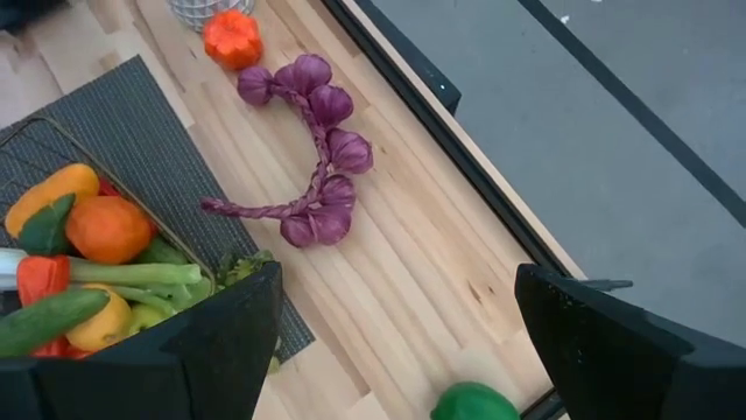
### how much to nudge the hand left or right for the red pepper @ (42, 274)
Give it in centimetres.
left: 33.4cm

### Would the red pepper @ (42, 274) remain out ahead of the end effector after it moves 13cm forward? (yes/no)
yes

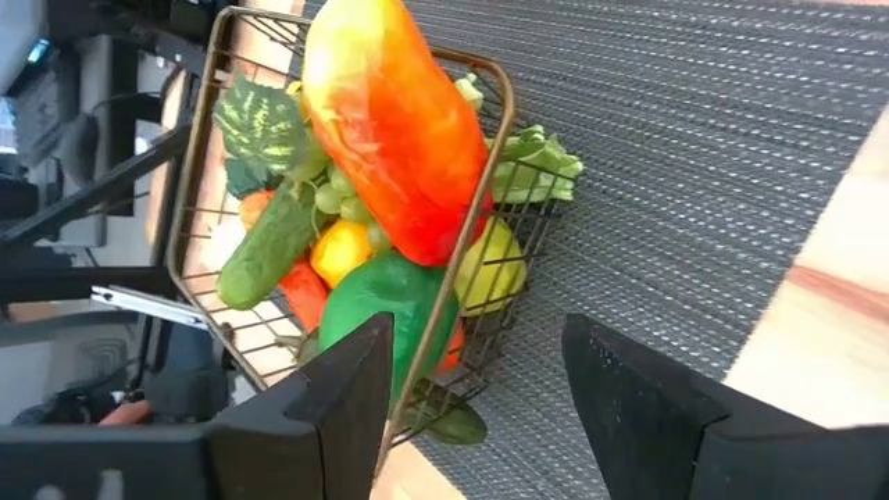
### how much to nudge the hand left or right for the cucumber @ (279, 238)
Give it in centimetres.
left: 10.2cm

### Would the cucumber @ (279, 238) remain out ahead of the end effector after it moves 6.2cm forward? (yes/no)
yes

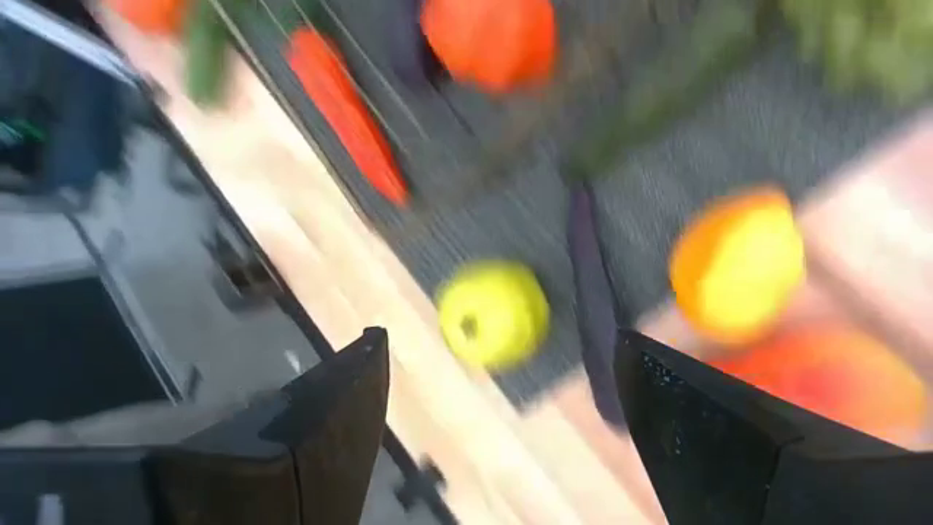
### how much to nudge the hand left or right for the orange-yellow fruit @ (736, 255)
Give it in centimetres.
right: 12.7cm

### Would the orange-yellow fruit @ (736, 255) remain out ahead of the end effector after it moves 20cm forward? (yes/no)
no

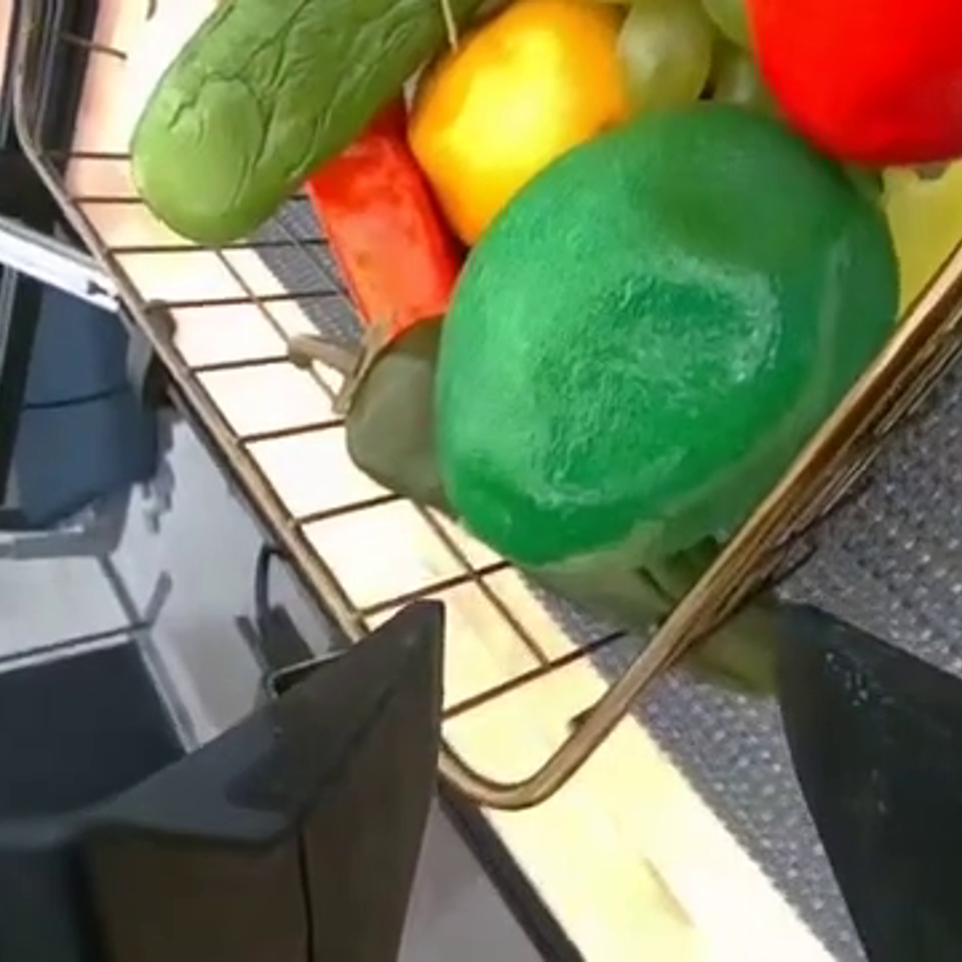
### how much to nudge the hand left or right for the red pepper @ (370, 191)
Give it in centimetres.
left: 4.6cm

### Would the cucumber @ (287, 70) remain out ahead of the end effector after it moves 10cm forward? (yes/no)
no

